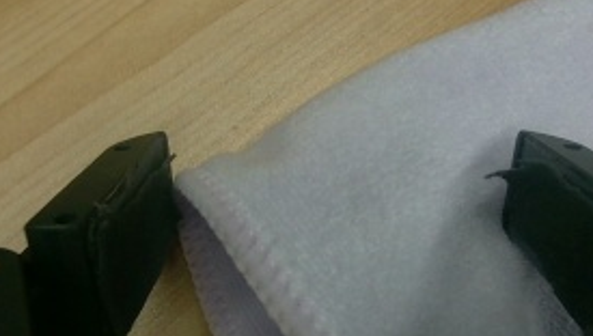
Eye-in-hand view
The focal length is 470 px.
more distant of the spot at pixel (x=83, y=26) / the spot at pixel (x=481, y=334) = spot at pixel (x=83, y=26)
the spot at pixel (x=128, y=291) depth (from camera) (meters) = 0.075
the spot at pixel (x=182, y=160) camera depth (meters) = 0.112
depth at the spot at pixel (x=115, y=117) (meters) = 0.114
camera-to-spot at pixel (x=382, y=121) distance (meters) = 0.098
the spot at pixel (x=14, y=229) depth estimate (meters) = 0.105
